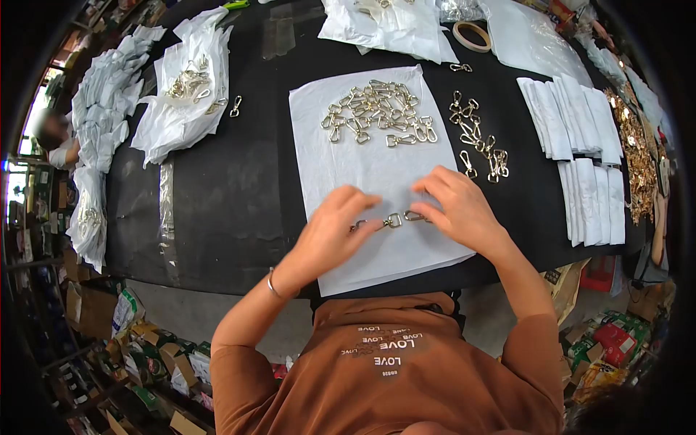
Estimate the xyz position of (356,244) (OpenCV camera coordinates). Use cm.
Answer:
(1.8, 2.4, 29.5)

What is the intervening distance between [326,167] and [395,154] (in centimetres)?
11.1

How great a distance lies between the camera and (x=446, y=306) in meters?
0.41

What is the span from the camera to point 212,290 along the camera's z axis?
38.8cm

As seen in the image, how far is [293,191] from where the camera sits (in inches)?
13.92

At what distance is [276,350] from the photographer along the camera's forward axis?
1.26m

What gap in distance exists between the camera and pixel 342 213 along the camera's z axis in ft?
0.91

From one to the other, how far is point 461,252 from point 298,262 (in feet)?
0.82

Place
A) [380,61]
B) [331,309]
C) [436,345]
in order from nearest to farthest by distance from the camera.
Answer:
1. [436,345]
2. [380,61]
3. [331,309]

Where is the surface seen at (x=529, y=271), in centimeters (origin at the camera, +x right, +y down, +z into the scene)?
(28.6, 7.1, 24.7)

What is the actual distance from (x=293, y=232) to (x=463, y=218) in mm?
256

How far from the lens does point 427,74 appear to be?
0.31m

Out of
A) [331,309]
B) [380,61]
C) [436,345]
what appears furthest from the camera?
[331,309]

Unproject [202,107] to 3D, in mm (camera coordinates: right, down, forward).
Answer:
(-291, -243, 347)

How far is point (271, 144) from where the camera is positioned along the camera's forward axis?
359mm

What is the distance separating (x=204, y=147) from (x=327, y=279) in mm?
355

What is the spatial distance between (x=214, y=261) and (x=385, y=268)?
31.9 cm

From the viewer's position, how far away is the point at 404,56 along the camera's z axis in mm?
316

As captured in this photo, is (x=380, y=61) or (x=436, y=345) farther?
(x=380, y=61)

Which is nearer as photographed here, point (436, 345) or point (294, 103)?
point (436, 345)

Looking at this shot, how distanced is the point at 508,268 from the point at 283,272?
320mm

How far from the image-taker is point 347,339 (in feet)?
0.97
